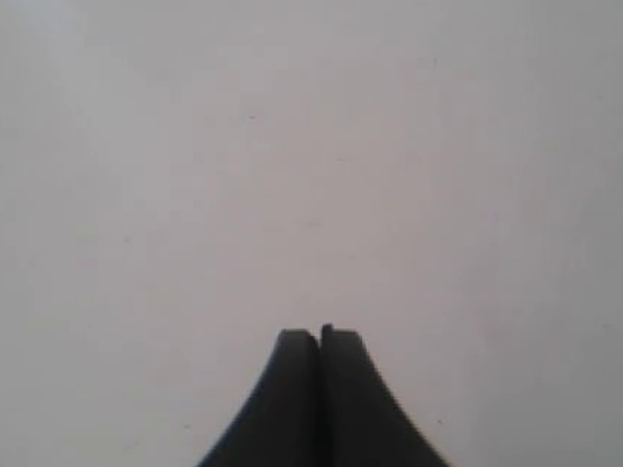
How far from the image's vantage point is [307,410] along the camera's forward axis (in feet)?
0.298

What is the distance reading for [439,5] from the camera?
34.9 cm

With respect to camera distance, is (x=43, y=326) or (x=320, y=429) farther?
(x=43, y=326)

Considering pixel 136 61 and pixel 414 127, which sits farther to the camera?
pixel 136 61

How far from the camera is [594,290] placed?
0.242 meters

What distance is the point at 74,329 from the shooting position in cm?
26.0

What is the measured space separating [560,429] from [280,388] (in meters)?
0.148

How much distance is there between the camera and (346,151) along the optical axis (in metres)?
0.296

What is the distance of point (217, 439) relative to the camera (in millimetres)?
229

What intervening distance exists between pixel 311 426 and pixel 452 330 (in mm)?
159

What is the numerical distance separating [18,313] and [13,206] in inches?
2.16

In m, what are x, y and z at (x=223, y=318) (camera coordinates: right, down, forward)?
(-0.031, 0.030, 0.254)

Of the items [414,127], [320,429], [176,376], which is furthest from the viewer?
[414,127]

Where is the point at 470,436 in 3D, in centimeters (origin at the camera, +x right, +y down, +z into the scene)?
(4.7, 6.0, 21.9)

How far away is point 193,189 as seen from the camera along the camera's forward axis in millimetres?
295

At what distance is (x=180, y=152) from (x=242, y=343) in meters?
0.100

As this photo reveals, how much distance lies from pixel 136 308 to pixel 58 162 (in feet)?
0.302

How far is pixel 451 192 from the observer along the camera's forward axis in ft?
0.903

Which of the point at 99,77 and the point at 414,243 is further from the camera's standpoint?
the point at 99,77

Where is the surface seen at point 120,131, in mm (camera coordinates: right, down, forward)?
(-86, -46, 323)

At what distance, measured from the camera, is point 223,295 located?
26.0cm

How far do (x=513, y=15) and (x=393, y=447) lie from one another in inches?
11.63

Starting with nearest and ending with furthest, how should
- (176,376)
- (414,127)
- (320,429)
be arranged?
(320,429), (176,376), (414,127)
